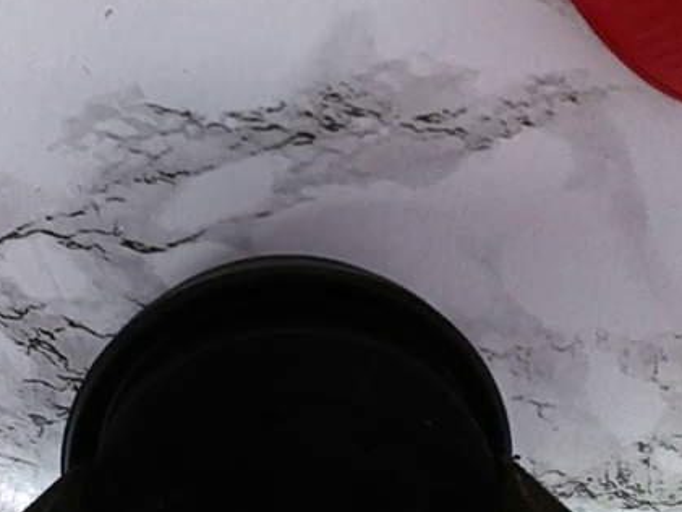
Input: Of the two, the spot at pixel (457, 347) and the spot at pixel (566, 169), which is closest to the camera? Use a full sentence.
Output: Measured from the camera, the closer of the spot at pixel (457, 347) and the spot at pixel (566, 169) is the spot at pixel (457, 347).
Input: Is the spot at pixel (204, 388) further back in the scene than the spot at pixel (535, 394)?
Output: nope
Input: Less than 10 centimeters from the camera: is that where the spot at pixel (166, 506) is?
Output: yep
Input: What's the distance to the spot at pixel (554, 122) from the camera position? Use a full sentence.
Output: From the viewpoint of this photo, the spot at pixel (554, 122) is 12.7 centimeters away.
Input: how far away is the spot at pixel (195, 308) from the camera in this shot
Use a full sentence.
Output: The picture puts the spot at pixel (195, 308) at a depth of 9.9 centimeters.
